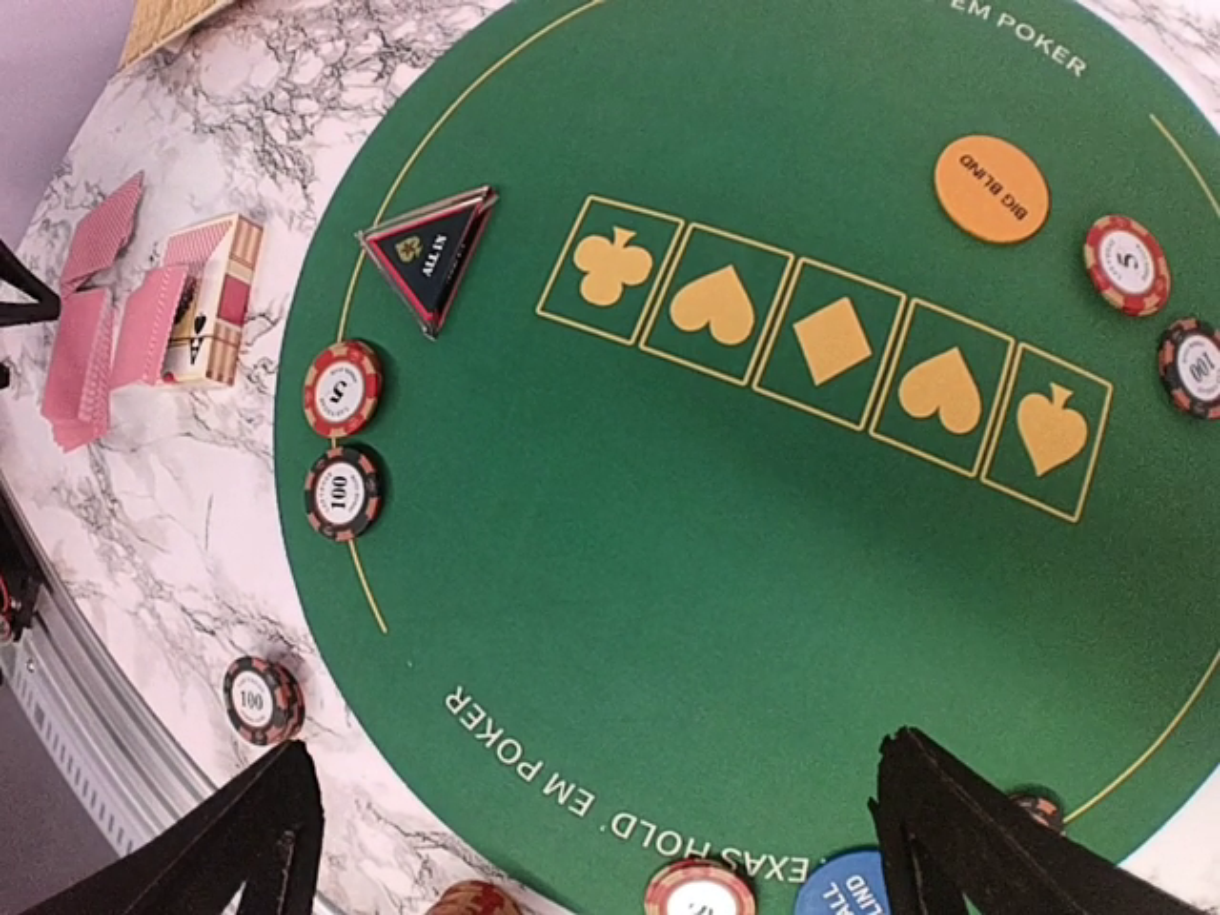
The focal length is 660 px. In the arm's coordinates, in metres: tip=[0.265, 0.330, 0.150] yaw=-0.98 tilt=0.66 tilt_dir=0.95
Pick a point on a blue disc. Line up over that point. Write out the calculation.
Blue disc: at (849, 885)
Where the gripper would land: (701, 657)
Gap right in the picture ≈ 0.057 m
Gap up in the picture ≈ -0.091 m
Picture right, in the arm's axes = (cos(yaw), sin(yaw)) = (cos(-0.98), sin(-0.98)) = (0.557, -0.830)
Picture up, in the arm's axes = (-sin(yaw), cos(yaw)) = (0.830, 0.557)
Move = gap right × picture right + gap up × picture up = 0.057 × (0.557, -0.830) + (-0.091) × (0.830, 0.557) = (-0.044, -0.098) m
Goal = tip + move = (0.265, 0.330) + (-0.044, -0.098) = (0.221, 0.232) m
Distance to move = √((-0.044)² + (-0.098)²) = 0.107 m
Lined up already (within 0.02 m)? 0.107 ≥ 0.02, so no
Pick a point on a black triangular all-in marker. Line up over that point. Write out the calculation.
Black triangular all-in marker: at (422, 248)
Where the gripper would land: (701, 657)
Gap right in the picture ≈ -0.113 m
Gap up in the picture ≈ 0.169 m
Picture right, in the arm's axes = (cos(yaw), sin(yaw)) = (cos(-0.98), sin(-0.98)) = (0.557, -0.830)
Picture up, in the arm's axes = (-sin(yaw), cos(yaw)) = (0.830, 0.557)
Move = gap right × picture right + gap up × picture up = -0.113 × (0.557, -0.830) + 0.169 × (0.830, 0.557) = (0.077, 0.188) m
Goal = tip + move = (0.265, 0.330) + (0.077, 0.188) = (0.342, 0.518) m
Distance to move = √(0.077² + 0.188²) = 0.203 m
Lined up already (within 0.02 m)? 0.203 ≥ 0.02, so no
